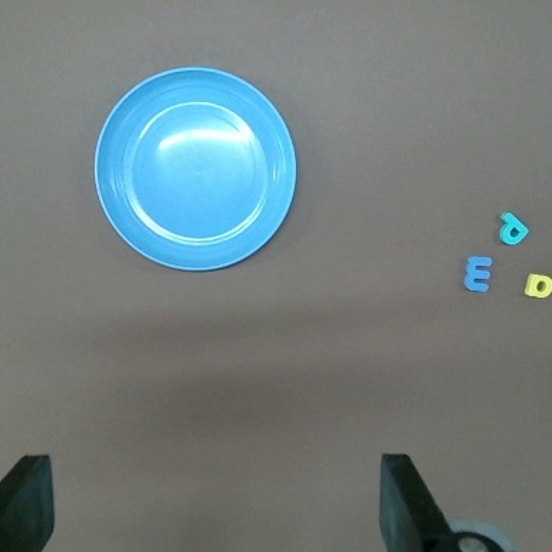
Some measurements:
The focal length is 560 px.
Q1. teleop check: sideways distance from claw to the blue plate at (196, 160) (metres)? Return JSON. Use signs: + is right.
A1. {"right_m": -0.048}

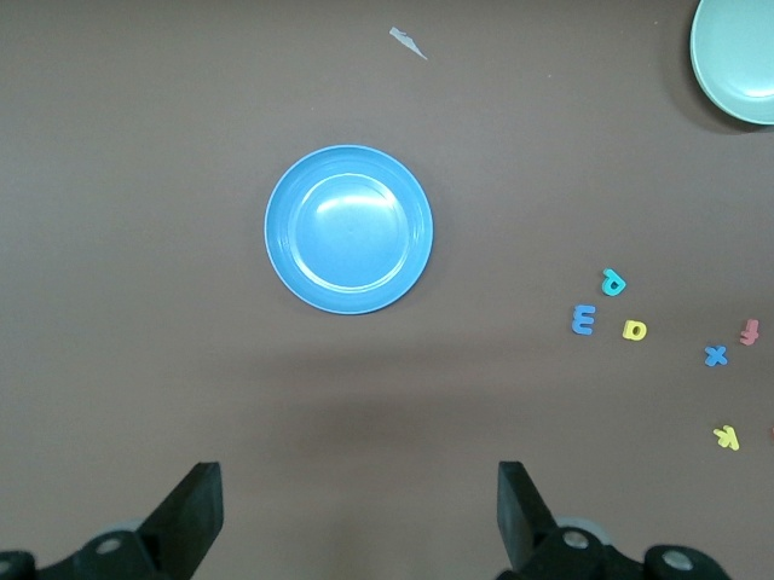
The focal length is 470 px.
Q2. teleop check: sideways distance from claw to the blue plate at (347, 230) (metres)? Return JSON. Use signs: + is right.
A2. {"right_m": -0.042}

